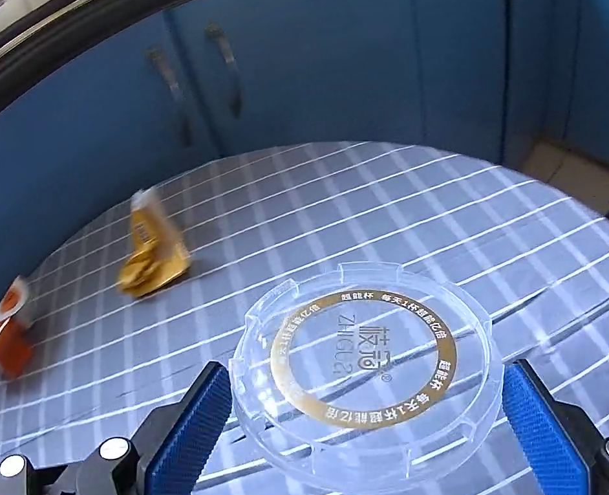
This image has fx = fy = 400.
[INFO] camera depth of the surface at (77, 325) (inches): 10.1
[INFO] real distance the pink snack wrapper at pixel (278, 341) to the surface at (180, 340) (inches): Not in this picture.
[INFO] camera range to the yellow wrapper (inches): 10.5
